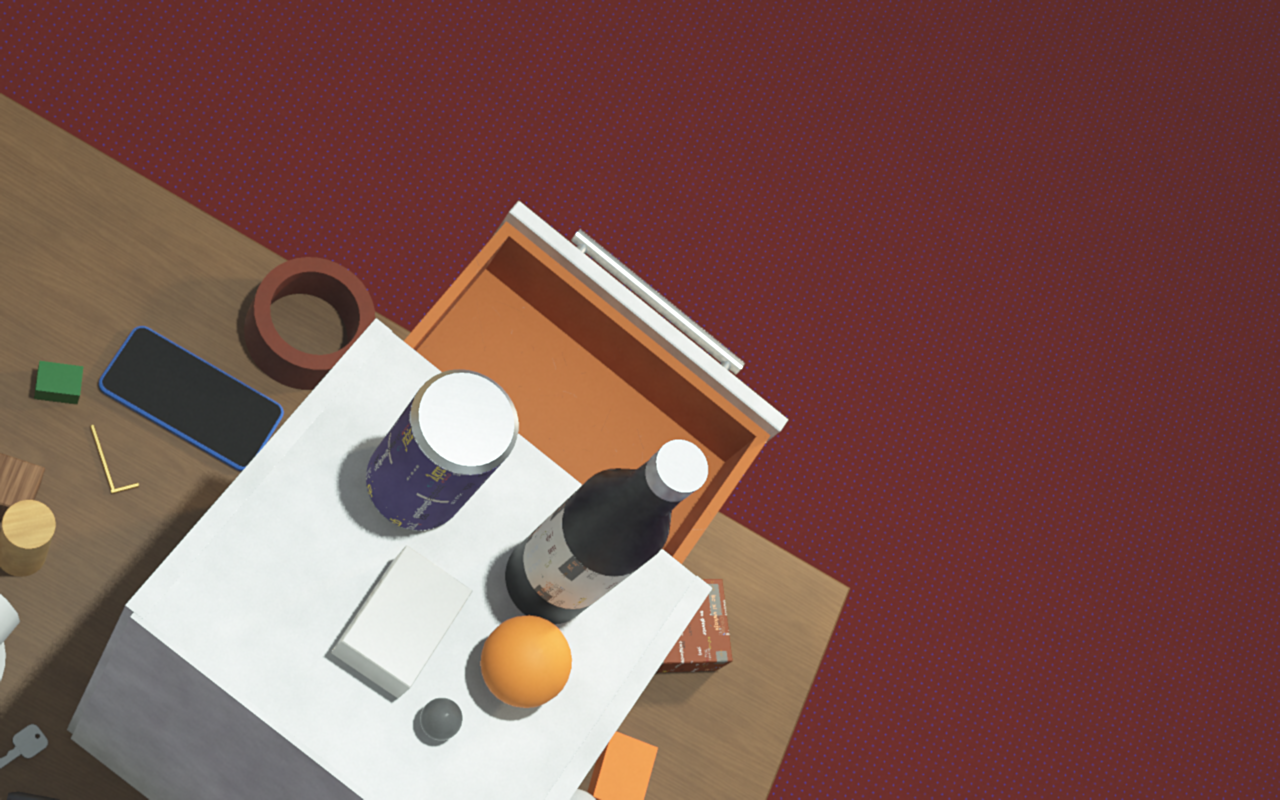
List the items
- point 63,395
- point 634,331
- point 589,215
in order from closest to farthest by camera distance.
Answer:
point 634,331
point 63,395
point 589,215

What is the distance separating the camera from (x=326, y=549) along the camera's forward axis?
1.191m

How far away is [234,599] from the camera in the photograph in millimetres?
1159

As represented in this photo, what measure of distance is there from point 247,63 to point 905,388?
1097mm

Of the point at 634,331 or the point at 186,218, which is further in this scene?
the point at 186,218

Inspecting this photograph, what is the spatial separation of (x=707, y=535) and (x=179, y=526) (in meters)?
0.466

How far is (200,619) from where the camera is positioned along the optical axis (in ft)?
3.764

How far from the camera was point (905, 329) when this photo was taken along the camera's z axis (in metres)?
2.977

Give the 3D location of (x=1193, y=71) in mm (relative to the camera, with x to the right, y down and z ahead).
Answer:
(989, -587, 3405)

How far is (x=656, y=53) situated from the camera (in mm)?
2993

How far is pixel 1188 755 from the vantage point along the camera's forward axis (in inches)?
113.63

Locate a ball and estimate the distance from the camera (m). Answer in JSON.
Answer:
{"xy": [441, 718], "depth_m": 1.153}

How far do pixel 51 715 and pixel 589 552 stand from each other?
0.567 m

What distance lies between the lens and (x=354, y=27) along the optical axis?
2812mm

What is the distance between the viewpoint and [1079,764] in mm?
2812

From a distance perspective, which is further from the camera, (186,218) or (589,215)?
(589,215)

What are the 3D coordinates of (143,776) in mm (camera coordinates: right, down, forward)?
(-369, 280, 1415)

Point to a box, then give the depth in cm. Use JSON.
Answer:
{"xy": [402, 622], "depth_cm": 115.9}

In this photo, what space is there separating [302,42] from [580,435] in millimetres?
1560
